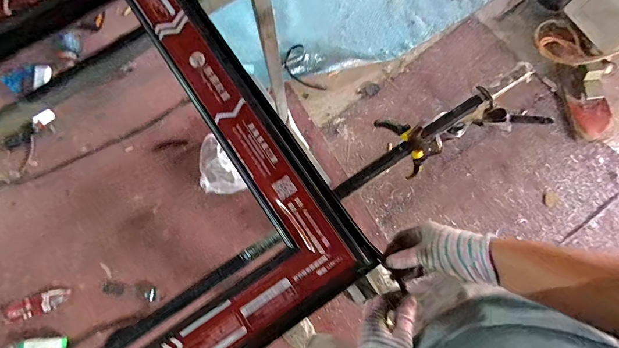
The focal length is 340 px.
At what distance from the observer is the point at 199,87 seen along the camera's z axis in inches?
19.12

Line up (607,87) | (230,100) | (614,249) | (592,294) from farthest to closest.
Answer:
1. (607,87)
2. (614,249)
3. (230,100)
4. (592,294)

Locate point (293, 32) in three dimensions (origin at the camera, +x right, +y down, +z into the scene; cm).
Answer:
(-7.7, -68.2, 162.8)

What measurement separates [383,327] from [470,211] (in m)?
1.16

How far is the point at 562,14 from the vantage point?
5.364ft

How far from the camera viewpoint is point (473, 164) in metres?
1.51

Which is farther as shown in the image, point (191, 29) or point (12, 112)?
point (12, 112)

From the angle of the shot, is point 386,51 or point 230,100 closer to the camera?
point 230,100

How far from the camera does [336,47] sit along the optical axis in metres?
1.63

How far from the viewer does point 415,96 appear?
5.166 feet

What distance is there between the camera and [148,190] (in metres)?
1.45

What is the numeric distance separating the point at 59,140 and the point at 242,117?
58.86 inches

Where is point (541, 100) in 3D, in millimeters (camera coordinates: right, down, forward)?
(1074, -338, 1557)

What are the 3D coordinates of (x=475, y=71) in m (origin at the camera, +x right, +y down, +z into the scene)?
(0.798, -0.494, 1.619)

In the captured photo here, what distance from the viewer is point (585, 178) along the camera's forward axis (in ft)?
4.88

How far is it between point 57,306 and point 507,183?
1968 mm

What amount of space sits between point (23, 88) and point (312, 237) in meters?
1.81

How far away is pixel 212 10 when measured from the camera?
645 mm

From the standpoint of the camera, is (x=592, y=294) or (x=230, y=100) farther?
(x=230, y=100)

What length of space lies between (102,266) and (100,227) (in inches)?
6.35

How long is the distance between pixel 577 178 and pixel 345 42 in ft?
4.01

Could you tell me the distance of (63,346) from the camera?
1.31 meters

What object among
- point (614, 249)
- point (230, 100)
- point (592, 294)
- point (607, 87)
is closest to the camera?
point (592, 294)
